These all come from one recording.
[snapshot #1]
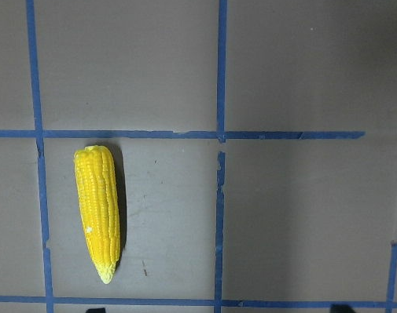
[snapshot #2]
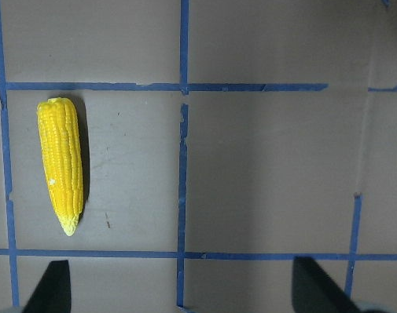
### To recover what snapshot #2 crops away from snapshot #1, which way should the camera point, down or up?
up

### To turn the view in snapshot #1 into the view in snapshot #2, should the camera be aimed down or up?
down

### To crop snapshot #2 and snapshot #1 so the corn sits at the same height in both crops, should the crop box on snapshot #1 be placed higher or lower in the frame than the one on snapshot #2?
lower

